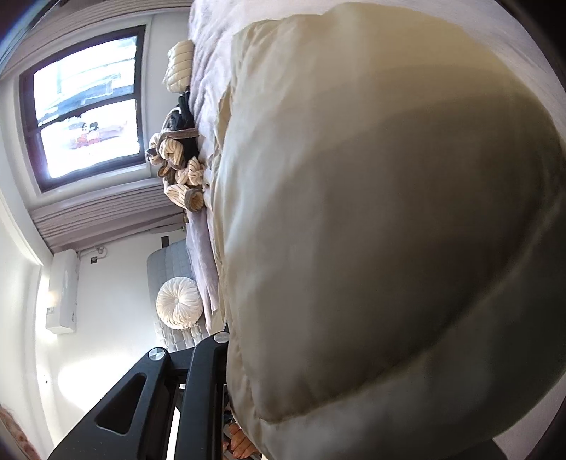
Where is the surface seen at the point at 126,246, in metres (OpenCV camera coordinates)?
(-1.635, 0.066, 1.966)

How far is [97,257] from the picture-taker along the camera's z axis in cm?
177.2

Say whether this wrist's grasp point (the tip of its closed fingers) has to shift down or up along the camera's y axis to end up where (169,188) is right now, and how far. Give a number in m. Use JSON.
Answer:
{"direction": "up", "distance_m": 0.294}

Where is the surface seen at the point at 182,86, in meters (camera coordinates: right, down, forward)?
(-0.439, -0.716, 0.754)

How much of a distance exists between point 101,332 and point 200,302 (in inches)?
45.66

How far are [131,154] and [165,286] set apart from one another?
1.399 m

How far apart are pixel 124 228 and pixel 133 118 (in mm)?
1135

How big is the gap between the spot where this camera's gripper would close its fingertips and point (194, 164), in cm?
77.4

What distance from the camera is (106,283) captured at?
1658 mm

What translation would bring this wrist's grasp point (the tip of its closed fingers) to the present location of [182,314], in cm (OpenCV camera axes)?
(-62.9, 44.8, 115.5)

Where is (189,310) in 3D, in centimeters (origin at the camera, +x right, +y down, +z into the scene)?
(-57.5, 45.3, 129.6)

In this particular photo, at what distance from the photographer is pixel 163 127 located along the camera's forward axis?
94.1 centimetres

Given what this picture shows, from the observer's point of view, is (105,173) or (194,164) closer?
(194,164)

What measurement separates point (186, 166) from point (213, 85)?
45.8cm

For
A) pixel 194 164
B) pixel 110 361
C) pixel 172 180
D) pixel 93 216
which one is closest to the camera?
pixel 194 164

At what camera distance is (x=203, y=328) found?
133.6cm

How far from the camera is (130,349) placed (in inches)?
54.47

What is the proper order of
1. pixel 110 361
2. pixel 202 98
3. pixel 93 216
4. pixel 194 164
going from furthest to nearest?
1. pixel 93 216
2. pixel 110 361
3. pixel 194 164
4. pixel 202 98

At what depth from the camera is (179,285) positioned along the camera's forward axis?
139.3 cm

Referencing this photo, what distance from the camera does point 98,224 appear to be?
1.647 meters

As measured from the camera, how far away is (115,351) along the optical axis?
1.321 meters

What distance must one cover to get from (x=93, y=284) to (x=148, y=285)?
0.766 meters

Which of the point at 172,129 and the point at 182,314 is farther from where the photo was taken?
the point at 182,314

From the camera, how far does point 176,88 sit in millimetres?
779

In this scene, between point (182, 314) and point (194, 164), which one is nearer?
point (194, 164)

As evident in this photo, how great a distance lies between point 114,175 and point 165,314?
1388 mm
